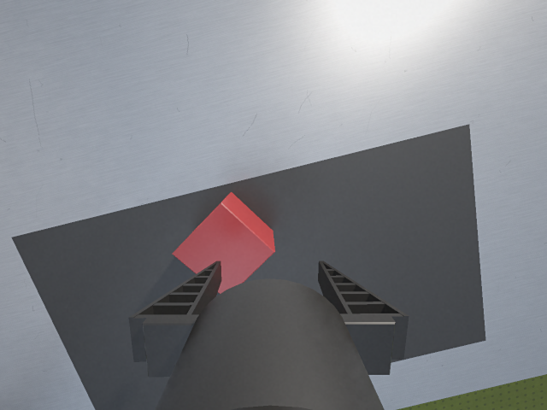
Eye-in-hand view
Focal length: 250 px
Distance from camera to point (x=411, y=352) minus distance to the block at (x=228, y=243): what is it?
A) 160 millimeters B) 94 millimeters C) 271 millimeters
B
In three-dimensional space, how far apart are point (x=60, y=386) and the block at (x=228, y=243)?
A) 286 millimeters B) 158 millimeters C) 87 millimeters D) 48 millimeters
A
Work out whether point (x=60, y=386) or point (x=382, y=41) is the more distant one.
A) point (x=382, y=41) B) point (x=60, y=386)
B
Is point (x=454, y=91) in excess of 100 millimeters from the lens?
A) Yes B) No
A
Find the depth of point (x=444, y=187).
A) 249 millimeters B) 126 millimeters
A
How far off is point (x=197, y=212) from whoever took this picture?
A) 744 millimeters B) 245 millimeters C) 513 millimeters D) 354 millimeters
B
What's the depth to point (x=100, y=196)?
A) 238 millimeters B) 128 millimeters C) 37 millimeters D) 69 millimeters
A
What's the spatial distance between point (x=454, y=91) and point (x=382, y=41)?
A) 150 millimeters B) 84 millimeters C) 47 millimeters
B
